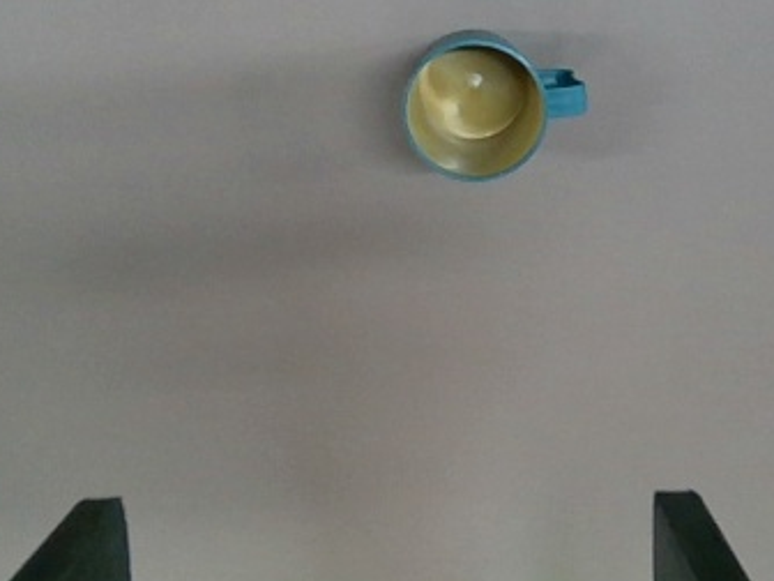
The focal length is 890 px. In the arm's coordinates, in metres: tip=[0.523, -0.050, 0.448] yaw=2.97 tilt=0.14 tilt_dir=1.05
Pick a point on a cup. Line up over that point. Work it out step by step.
Cup: pixel (477, 102)
Where the gripper would land: (459, 109)
Gap right in the image ≈ 0.011 m
Gap up in the image ≈ 0.005 m
Image right, in the arm's axes = (cos(yaw), sin(yaw)) = (cos(2.97), sin(2.97)) = (-0.985, 0.171)
Image up, in the arm's axes = (-sin(yaw), cos(yaw)) = (-0.171, -0.985)
Move = gap right × image right + gap up × image up = 0.011 × (-0.985, 0.171) + 0.005 × (-0.171, -0.985) = (-0.012, -0.003) m
Target = tip + move = (0.523, -0.050) + (-0.012, -0.003) = (0.511, -0.053) m
Distance to move = √((-0.012)² + (-0.003)²) = 0.012 m
Lined up before moving (within 0.02 m)? 0.012 < 0.02, so yes
